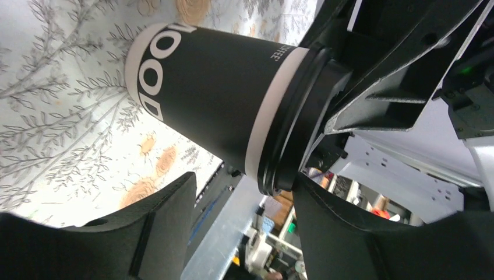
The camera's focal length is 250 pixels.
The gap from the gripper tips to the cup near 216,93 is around 2.1 in.
